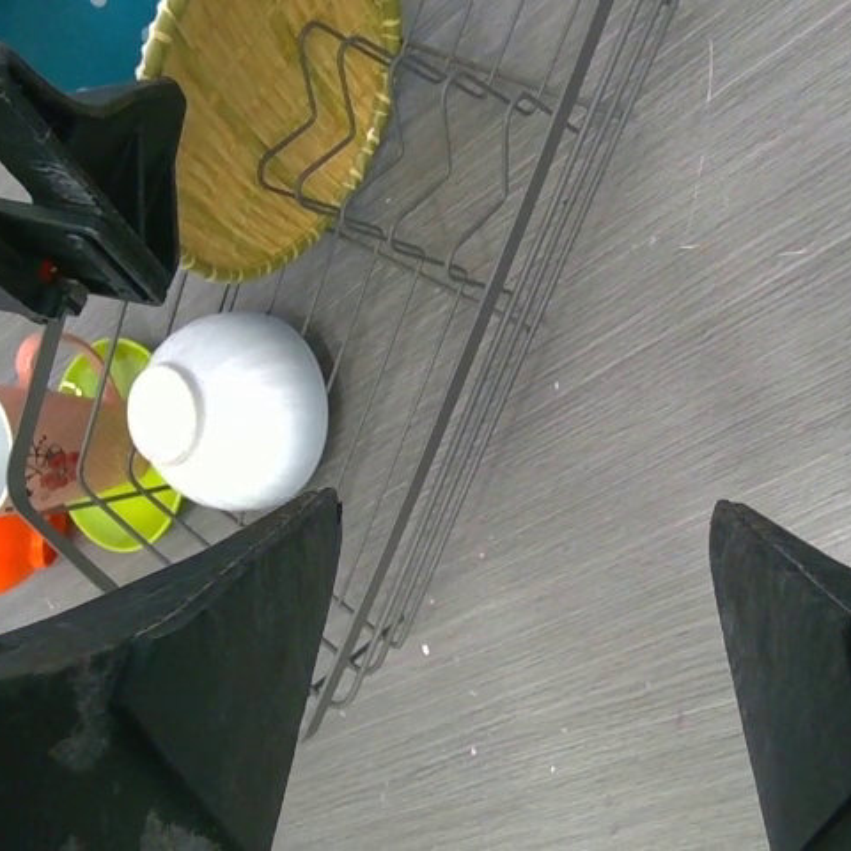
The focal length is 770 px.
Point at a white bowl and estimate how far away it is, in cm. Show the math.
Location: (229, 389)
Edge pixels: (128, 411), (327, 411)
Size in the image = 327 - 128 = 199 px
Real size ≈ 10.4 cm
Depth = focal length × real size / size in the image = 770 × 10.4 / 199 = 40.2 cm
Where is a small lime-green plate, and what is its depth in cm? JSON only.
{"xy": [78, 373], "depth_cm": 51.4}
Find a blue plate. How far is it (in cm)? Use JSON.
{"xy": [78, 36], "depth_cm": 32.3}
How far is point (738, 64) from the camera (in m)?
0.351
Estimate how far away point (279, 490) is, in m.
0.432
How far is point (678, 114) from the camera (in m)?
0.366
